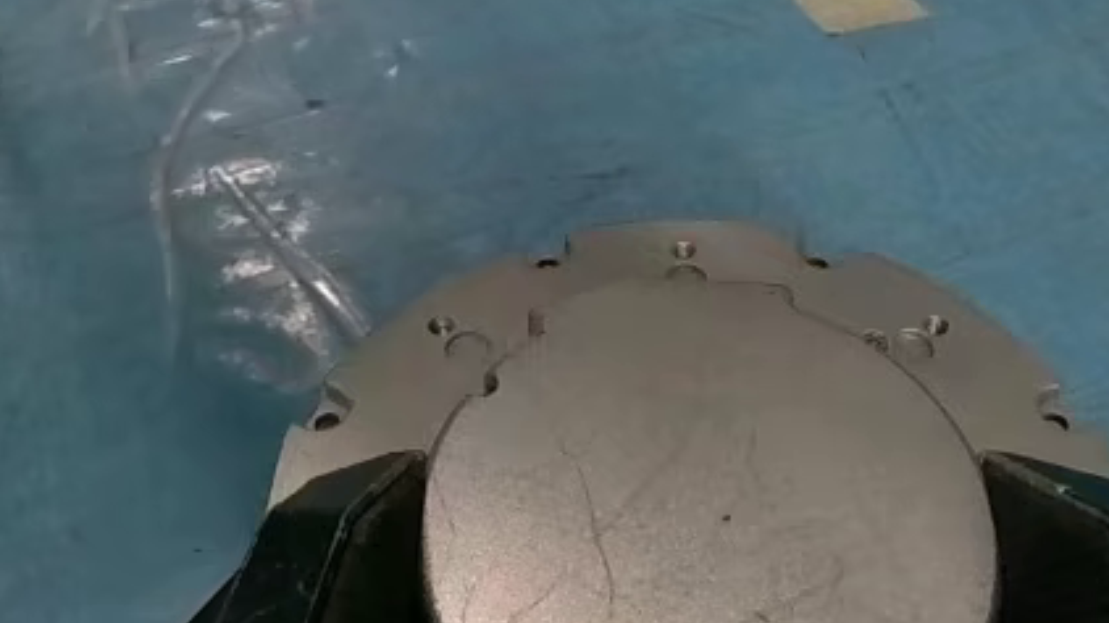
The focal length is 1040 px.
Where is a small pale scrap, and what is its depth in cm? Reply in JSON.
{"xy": [839, 3], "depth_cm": 23.2}
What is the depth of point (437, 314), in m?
0.12
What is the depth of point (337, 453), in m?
0.10
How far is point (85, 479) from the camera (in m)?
0.16
